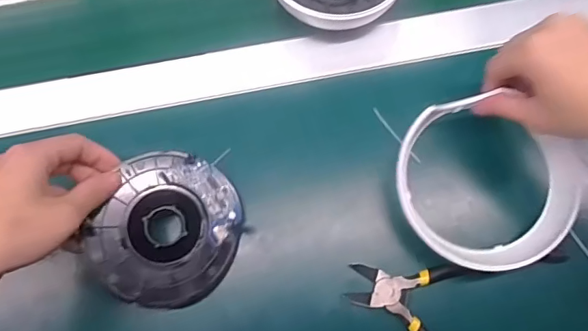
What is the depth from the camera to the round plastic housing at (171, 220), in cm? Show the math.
Edges: (79, 231), (246, 231)
Real size across the view ≈ 11.6 cm
Size in the image = 246 − 79 = 167 px
Focal length ≈ 470 px
Distance from the camera = focal length × real size ÷ size in the image = 470 × 11.6 ÷ 167 = 32.6 cm
